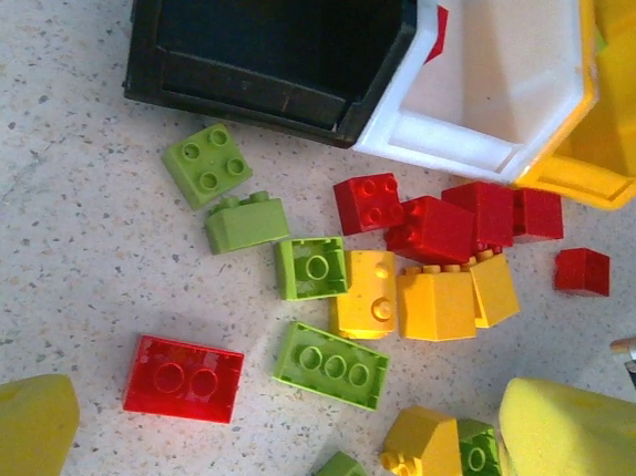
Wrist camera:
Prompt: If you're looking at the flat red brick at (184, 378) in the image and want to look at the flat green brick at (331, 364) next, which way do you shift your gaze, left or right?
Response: Right

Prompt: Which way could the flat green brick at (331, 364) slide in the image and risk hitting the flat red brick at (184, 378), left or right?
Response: Left

